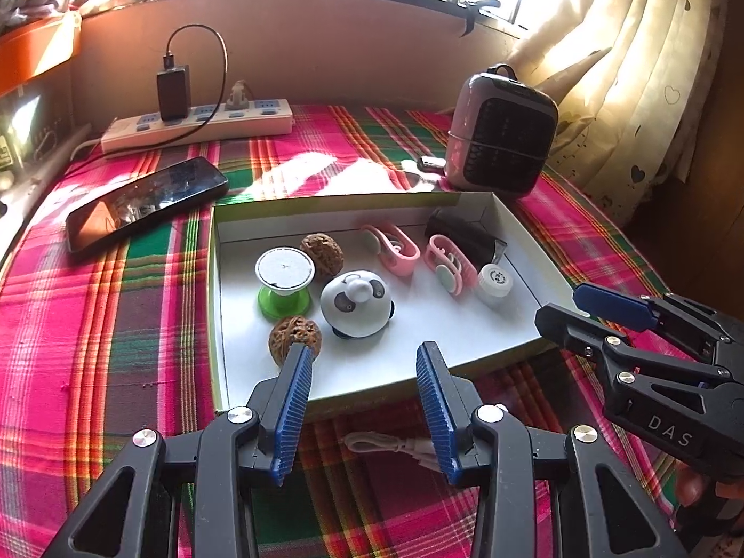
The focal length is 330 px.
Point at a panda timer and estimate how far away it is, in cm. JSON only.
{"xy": [358, 305], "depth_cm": 19.2}
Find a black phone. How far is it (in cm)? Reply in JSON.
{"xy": [124, 212], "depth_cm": 22.6}
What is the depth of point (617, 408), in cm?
8.6
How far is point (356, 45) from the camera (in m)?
0.45
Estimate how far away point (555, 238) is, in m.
0.32
